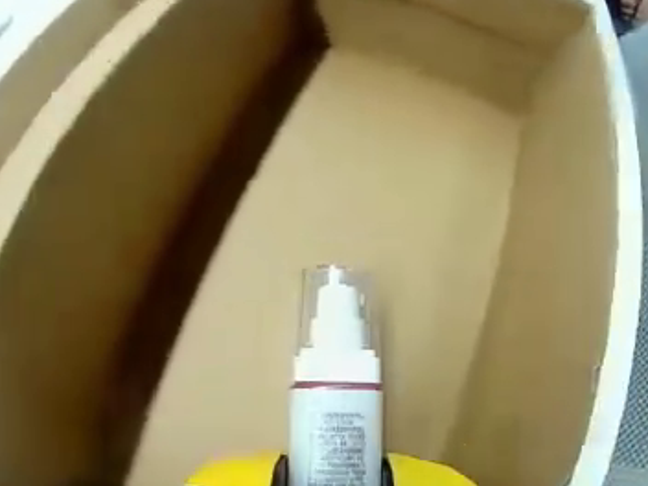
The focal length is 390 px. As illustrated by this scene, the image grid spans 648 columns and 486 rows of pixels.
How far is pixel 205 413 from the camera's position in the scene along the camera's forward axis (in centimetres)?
14.7

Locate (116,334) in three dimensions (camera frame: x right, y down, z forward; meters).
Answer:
(-0.086, 0.036, 0.141)

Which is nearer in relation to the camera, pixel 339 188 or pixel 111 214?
pixel 111 214

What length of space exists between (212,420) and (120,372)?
0.047m

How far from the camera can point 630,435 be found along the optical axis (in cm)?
15.1

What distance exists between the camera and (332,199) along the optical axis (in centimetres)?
18.2

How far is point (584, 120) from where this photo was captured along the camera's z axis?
0.118m

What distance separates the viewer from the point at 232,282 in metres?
0.167

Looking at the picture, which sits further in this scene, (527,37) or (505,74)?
(505,74)

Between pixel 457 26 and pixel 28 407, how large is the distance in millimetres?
252

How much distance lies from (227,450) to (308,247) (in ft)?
0.313

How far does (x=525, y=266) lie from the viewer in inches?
5.51

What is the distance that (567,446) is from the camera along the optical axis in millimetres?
67

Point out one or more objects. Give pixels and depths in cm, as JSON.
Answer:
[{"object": "white pump bottle", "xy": [335, 477], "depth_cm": 9.0}, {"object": "open box", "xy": [78, 219], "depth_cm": 10.8}]

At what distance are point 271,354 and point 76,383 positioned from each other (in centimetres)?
8.2

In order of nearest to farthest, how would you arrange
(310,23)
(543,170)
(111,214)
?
(111,214)
(543,170)
(310,23)

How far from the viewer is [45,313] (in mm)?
100

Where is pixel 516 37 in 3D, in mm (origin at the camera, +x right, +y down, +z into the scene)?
(97, -108, 161)
